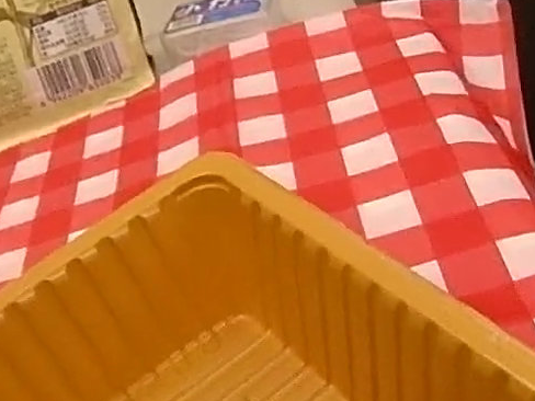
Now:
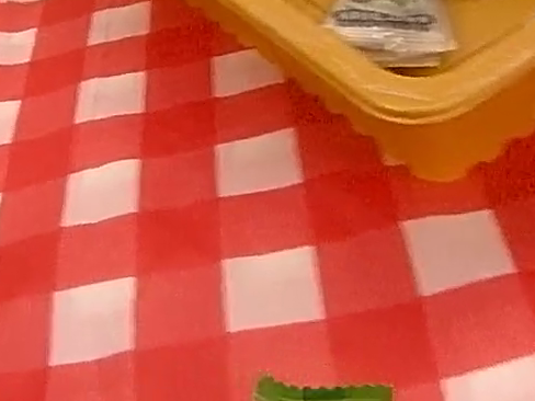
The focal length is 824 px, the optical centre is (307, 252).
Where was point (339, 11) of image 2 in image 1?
out of view
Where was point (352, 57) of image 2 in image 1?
out of view
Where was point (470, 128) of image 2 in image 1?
out of view
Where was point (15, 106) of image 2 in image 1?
out of view
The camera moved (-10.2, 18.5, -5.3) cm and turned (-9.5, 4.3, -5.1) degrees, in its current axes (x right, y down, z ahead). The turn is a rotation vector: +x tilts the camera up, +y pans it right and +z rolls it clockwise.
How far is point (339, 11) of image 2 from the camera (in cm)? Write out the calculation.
Same point in image 1: out of view, so can't triangulate
Depth ≈ 28.9 cm
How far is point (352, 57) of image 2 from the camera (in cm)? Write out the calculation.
Same point in image 1: out of view, so can't triangulate
Depth ≈ 20.5 cm
